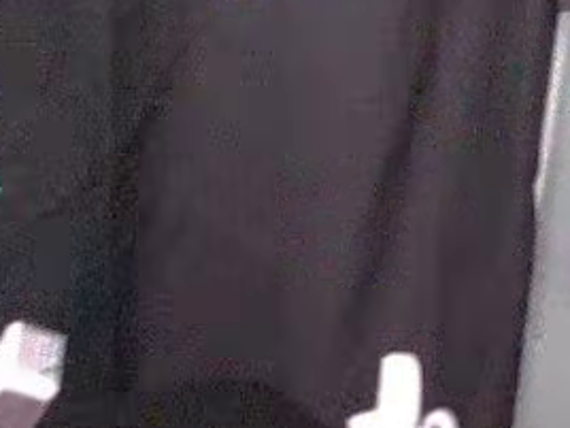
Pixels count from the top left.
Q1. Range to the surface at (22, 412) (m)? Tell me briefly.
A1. Its depth is about 0.389 meters.

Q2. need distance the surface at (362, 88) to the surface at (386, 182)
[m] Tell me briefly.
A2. ~0.113 meters

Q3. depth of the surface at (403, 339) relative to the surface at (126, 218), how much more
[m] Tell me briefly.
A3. Estimated 0.141 meters.

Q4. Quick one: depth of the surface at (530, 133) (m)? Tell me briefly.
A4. 0.964 meters or so.

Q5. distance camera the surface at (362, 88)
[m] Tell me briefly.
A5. It's roughly 0.933 meters from the lens.

